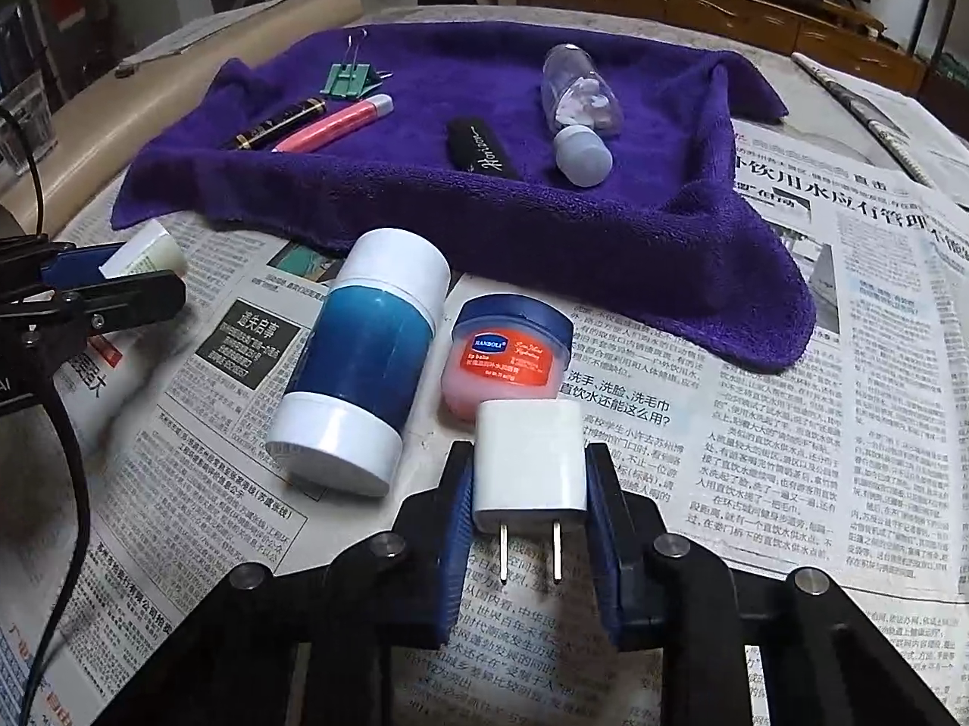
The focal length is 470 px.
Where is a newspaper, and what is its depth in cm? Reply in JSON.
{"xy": [901, 366], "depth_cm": 14.6}
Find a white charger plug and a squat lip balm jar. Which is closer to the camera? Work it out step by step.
White charger plug: pixel (529, 459), depth ≈ 10.5 cm
Squat lip balm jar: pixel (507, 354), depth ≈ 12.9 cm
Compare the depths: 10.5 < 12.9
Closer: white charger plug
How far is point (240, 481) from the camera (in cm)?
12.4
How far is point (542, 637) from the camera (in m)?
0.100
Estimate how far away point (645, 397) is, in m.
0.143
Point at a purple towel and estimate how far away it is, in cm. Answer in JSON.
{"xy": [597, 247], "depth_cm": 14.8}
